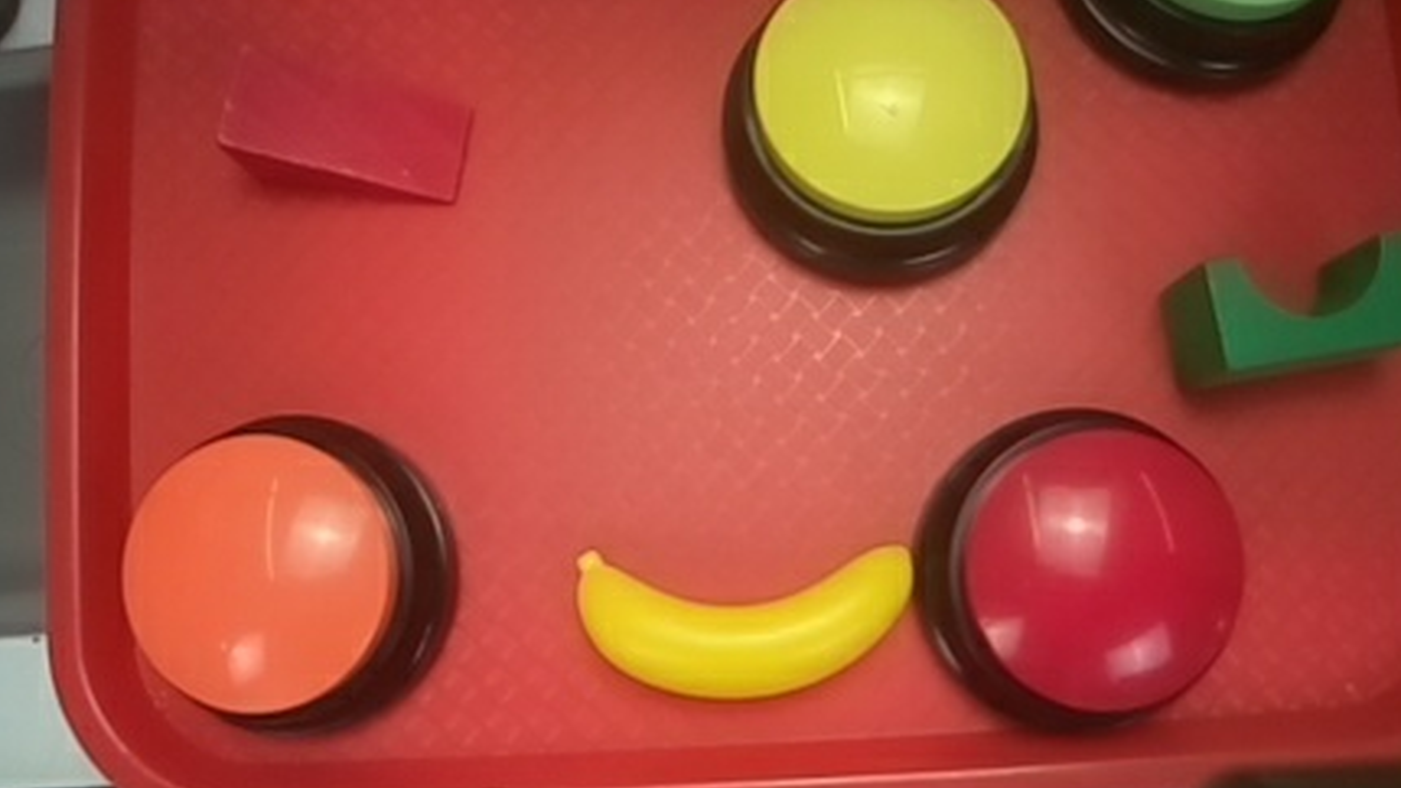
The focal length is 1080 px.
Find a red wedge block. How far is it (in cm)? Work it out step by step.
Location: (350, 135)
Opposite edges: (228, 96), (464, 160)
Size in pixels = sqrt((464 - 228)^2 + (160 - 96)^2) = 245 px
Actual size ≈ 6.6 cm
Depth = focal length * actual size / size in pixels = 1080 * 6.6 / 245 = 29.1 cm
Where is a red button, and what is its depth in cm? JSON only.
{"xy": [1096, 564], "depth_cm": 26.0}
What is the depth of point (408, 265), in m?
0.30
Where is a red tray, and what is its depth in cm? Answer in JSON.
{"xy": [627, 320], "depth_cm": 29.9}
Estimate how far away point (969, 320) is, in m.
0.30
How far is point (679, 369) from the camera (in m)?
0.30
